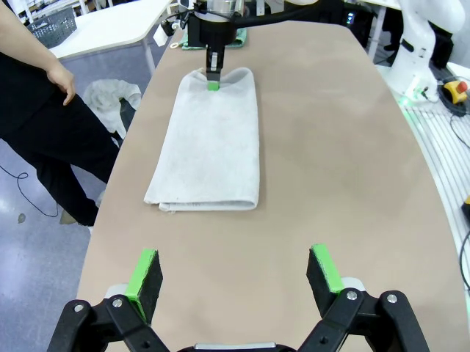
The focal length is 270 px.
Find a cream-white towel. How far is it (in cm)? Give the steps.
Location: (212, 143)
Opposite edges: (164, 140), (258, 138)
Span in the image = √((258 - 164)² + (140 - 138)²) = 94 px
Real span ≈ 17.3 cm
Depth = focal length × real span / span in the image = 270 × 17.3 / 94 = 49.7 cm
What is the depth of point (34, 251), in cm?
127.4
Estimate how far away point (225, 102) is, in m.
0.537
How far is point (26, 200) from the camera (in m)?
1.494
